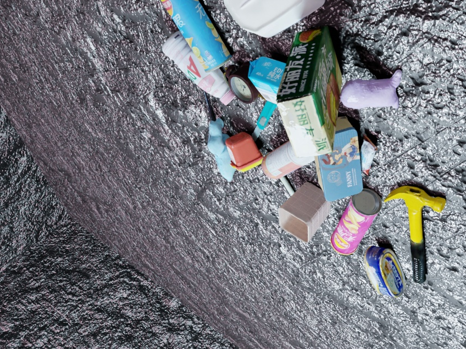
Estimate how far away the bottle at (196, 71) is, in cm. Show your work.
Edge pixels: (167, 39), (232, 100)
Physical size across the line of sight ≈ 20.8 cm
Size in pixels = √((232 − 167)² + (100 − 39)²) = 89 px
Focal length ≈ 500 px
Depth = focal length × physical size / size in pixels = 500 × 20.8 / 89 = 116.9 cm
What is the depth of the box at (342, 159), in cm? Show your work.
Edge pixels: (338, 117), (347, 196)
Physical size across the line of sight ≈ 16.5 cm
Size in pixels = √((347 − 338)² + (196 − 117)²) = 80 px
Depth = focal length × physical size / size in pixels = 500 × 16.5 / 80 = 103.1 cm
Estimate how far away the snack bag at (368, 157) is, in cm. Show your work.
Edge pixels: (366, 134), (367, 174)
Physical size across the line of sight ≈ 8.2 cm
Size in pixels = √((367 − 366)² + (174 − 134)²) = 40 px
Depth = focal length × physical size / size in pixels = 500 × 8.2 / 40 = 102.5 cm
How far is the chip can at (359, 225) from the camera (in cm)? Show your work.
Edge pixels: (373, 190), (336, 252)
Physical size across the line of sight ≈ 16.8 cm
Size in pixels = √((373 − 336)² + (252 − 190)²) = 72 px
Depth = focal length × physical size / size in pixels = 500 × 16.8 / 72 = 116.7 cm
